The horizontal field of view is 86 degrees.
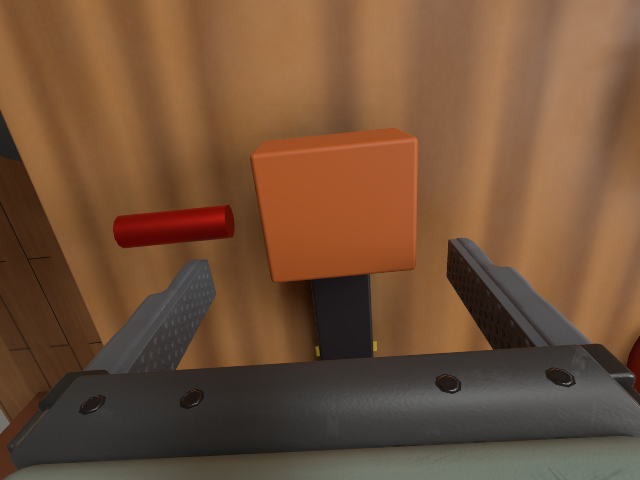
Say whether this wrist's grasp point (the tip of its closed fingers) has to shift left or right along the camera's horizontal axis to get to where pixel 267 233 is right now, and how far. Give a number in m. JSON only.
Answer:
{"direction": "left", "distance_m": 0.024}

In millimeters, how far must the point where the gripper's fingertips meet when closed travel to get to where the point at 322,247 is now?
25

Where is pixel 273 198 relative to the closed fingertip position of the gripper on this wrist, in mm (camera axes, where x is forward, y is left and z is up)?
(-32, 21, 29)

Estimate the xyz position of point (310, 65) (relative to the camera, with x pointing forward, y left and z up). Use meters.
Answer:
(0.175, 0.005, 0.088)

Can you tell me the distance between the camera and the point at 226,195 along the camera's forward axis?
0.201m

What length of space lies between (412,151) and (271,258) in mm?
69

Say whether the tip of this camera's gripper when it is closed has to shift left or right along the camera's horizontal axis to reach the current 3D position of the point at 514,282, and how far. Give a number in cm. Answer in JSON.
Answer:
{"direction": "right", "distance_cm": 6.3}

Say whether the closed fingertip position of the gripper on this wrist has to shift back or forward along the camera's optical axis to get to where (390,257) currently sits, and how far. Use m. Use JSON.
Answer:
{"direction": "back", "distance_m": 0.021}

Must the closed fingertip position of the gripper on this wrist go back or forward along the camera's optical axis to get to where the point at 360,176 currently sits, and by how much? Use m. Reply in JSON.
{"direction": "back", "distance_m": 0.034}

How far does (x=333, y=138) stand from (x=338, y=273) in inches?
2.20

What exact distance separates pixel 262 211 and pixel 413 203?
0.192 feet

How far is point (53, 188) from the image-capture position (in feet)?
0.646

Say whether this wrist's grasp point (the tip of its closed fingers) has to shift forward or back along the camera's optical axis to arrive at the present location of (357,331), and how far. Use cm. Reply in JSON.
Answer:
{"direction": "forward", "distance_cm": 5.2}

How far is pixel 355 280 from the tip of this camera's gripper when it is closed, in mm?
42

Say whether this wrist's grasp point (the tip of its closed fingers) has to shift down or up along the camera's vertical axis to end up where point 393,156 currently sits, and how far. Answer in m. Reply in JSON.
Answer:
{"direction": "up", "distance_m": 0.044}

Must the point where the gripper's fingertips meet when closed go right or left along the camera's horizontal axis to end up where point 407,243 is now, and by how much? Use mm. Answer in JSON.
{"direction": "right", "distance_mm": 32}

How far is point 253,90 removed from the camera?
17.9 centimetres

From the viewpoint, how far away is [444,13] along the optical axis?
0.547 ft

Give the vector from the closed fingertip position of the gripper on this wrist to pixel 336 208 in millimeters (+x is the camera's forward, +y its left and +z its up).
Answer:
(-30, -3, 25)

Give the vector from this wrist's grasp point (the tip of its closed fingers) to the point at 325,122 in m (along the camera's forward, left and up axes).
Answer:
(0.022, 0.001, 0.076)
